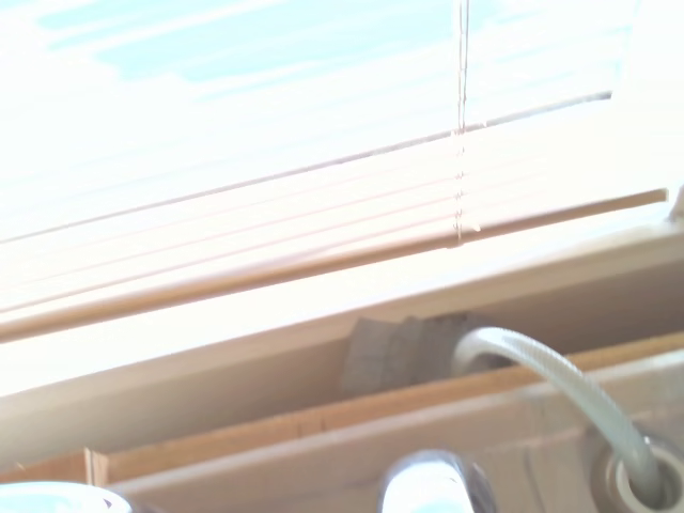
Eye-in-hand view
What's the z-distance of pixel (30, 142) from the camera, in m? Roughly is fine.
Roughly 0.35 m
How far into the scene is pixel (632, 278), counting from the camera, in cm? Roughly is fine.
Roughly 54 cm
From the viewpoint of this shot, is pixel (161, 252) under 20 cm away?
No
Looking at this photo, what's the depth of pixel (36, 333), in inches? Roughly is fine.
Roughly 19 in
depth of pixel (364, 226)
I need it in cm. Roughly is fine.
Roughly 46 cm
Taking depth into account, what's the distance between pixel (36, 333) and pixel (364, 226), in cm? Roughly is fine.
Roughly 26 cm
